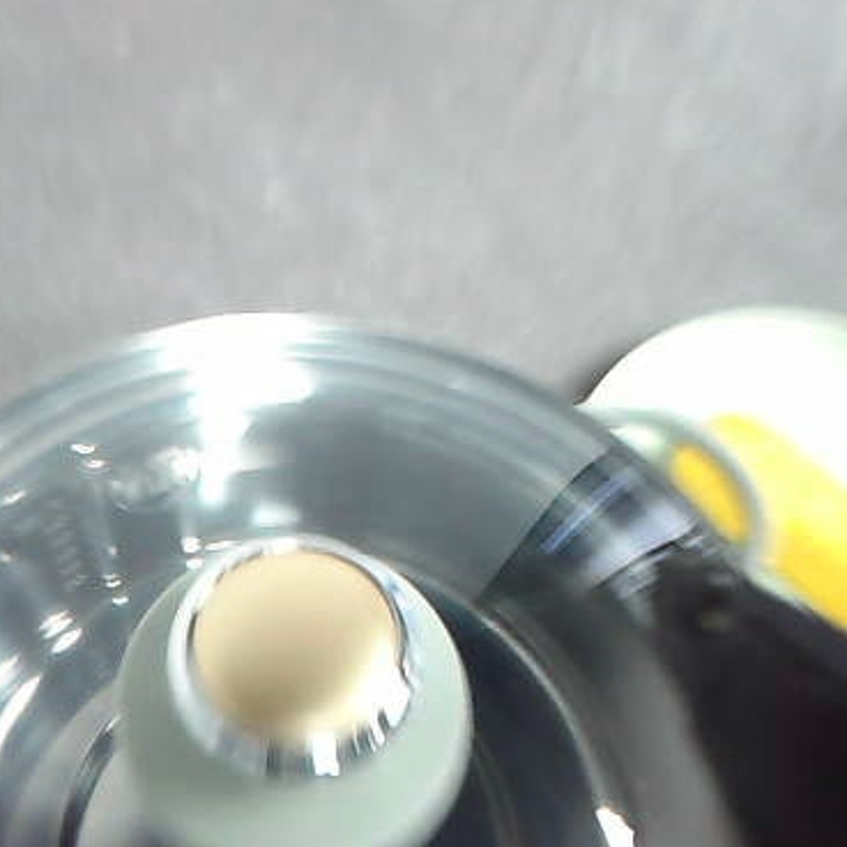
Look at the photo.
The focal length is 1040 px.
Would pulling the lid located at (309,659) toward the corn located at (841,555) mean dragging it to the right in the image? Yes
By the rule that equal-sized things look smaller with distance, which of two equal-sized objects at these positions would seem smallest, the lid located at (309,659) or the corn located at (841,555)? The corn
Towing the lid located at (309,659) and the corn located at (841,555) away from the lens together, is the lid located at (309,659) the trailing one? Yes
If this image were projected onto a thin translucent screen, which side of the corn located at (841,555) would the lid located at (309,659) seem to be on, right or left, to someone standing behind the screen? Right
